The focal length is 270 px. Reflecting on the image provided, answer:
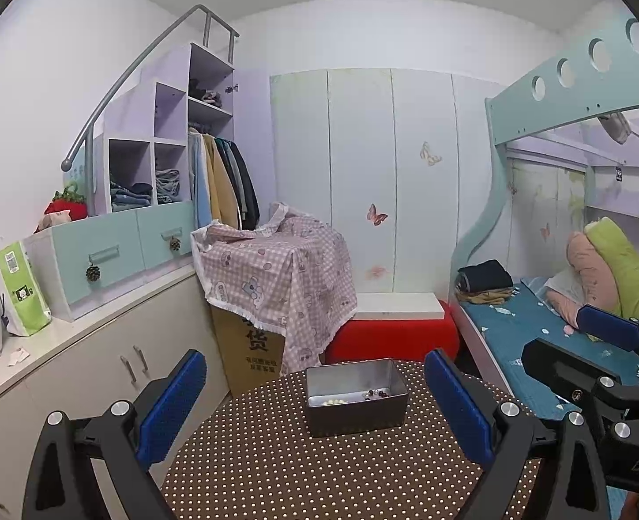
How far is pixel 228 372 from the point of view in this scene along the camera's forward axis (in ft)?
4.073

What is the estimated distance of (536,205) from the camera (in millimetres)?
1371

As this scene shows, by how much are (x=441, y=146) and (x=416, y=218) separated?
19.24 inches

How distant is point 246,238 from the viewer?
1.294 meters

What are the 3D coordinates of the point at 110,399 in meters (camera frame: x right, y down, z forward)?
(-0.627, 0.406, 0.555)

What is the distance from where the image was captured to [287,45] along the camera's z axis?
1.437 m

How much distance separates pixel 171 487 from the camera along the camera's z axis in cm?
22.3

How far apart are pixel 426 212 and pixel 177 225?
4.504 feet

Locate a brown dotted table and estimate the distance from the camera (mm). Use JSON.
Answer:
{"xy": [316, 487], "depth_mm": 249}

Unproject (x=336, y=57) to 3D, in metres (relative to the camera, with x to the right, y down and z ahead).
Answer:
(0.110, -1.325, 1.419)

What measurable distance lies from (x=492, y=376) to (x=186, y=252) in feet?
4.677

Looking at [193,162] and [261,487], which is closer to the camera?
[261,487]

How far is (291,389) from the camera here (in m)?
0.449

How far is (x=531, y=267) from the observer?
4.835 ft

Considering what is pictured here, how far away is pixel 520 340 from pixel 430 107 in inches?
54.87

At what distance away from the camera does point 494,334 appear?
1022 millimetres

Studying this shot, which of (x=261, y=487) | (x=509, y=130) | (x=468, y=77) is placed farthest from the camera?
(x=468, y=77)

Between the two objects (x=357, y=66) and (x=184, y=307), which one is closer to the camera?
(x=184, y=307)

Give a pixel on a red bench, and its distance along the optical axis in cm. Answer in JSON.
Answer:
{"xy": [396, 337], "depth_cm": 141.7}

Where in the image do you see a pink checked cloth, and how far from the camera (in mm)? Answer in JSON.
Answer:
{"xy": [281, 279], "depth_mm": 986}

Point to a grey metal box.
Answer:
(356,397)
